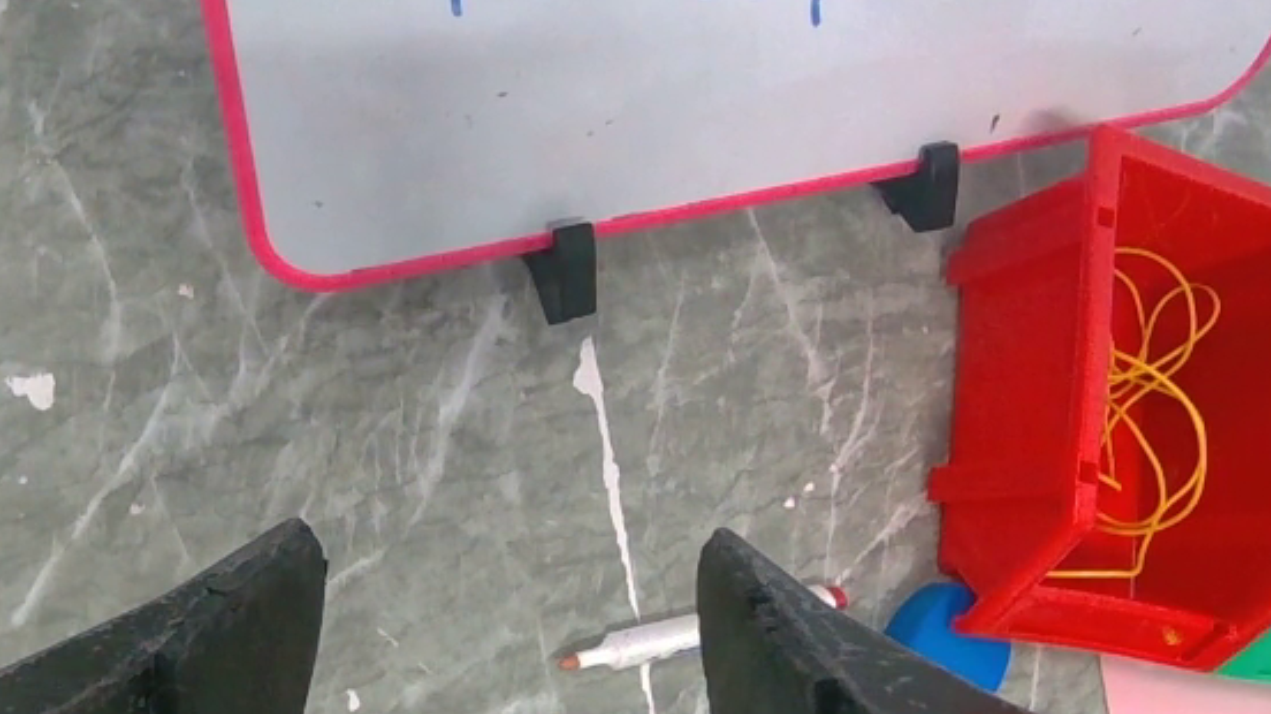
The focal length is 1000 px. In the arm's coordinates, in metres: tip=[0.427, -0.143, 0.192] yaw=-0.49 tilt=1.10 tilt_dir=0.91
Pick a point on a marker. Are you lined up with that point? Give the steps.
Marker: pixel (648, 641)
Going straight down, the gripper lands at: (349, 578)
Offset right in the picture ≈ 0.101 m
Offset up in the picture ≈ -0.019 m
Picture right, in the arm's axes = (cos(yaw), sin(yaw)) = (cos(-0.49), sin(-0.49)) = (0.882, -0.471)
Picture up, in the arm's axes = (-sin(yaw), cos(yaw)) = (0.471, 0.882)
Move = offset right × picture right + offset up × picture up = 0.101 × (0.882, -0.471) + (-0.019) × (0.471, 0.882) = (0.080, -0.064) m
Target = tip + move = (0.427, -0.143) + (0.080, -0.064) = (0.507, -0.207) m
Distance to move = √(0.080² + (-0.064)²) = 0.102 m
Lined up (within 0.02 m)? 0.102 ≥ 0.02, so no
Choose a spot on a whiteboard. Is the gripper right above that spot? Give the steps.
Whiteboard: pixel (533, 47)
Going straight down, the gripper lands at: (349, 578)
Offset right in the picture ≈ 0.032 m
Offset up in the picture ≈ 0.144 m
Picture right, in the arm's axes = (cos(yaw), sin(yaw)) = (cos(-0.49), sin(-0.49)) = (0.882, -0.471)
Picture up, in the arm's axes = (-sin(yaw), cos(yaw)) = (0.471, 0.882)
Move = offset right × picture right + offset up × picture up = 0.032 × (0.882, -0.471) + 0.144 × (0.471, 0.882) = (0.096, 0.112) m
Target = tip + move = (0.427, -0.143) + (0.096, 0.112) = (0.523, -0.031) m
Distance to move = √(0.096² + 0.112²) = 0.148 m
Lined up (within 0.02 m)? 0.148 ≥ 0.02, so no
